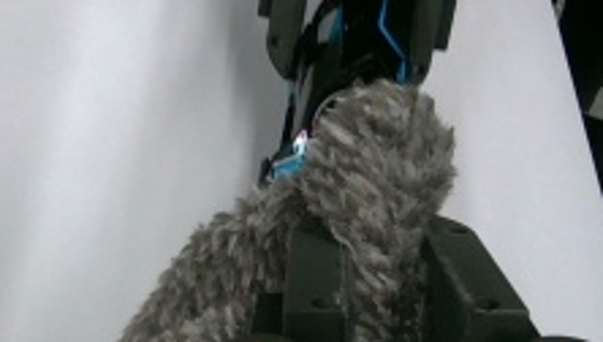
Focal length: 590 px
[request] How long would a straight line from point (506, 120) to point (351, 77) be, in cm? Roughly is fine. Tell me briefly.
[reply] Between point (506, 120) and point (351, 77), the distance is 9 cm.
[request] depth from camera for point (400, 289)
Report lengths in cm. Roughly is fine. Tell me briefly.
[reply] In this image, the depth of point (400, 289) is roughly 9 cm.
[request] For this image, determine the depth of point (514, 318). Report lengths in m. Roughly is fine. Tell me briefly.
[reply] Point (514, 318) lies at roughly 0.07 m from the camera.
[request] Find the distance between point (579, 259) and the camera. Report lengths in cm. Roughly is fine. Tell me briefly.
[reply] Point (579, 259) is at a depth of 21 cm.
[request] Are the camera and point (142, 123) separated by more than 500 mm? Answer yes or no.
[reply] No
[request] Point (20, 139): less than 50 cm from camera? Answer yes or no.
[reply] Yes
